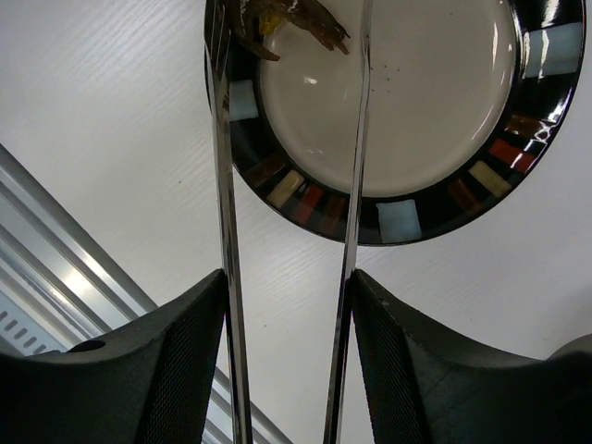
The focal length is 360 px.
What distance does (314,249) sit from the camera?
0.933ft

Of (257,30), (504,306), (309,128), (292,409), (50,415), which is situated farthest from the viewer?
(292,409)

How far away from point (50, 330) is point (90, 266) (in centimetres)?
8.3

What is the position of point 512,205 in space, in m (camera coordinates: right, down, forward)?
(0.159, -0.014, 0.264)

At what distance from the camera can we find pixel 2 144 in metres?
0.27

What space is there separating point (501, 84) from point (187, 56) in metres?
0.20

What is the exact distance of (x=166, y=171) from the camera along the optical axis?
0.884 ft

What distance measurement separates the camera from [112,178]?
274 millimetres

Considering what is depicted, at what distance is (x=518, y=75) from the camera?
22.2cm

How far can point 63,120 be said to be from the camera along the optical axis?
26.1 cm

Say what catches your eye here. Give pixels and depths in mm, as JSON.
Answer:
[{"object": "dark-rimmed plate", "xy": [306, 199], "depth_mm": 251}]

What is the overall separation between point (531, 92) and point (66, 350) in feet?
1.39

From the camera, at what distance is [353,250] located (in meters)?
0.26

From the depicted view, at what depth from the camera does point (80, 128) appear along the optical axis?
0.26 m

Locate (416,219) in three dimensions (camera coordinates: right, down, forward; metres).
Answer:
(0.083, -0.004, 0.250)

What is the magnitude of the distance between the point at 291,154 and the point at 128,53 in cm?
13.0

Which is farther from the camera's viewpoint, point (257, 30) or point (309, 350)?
point (309, 350)

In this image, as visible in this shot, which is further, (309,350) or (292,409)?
(292,409)
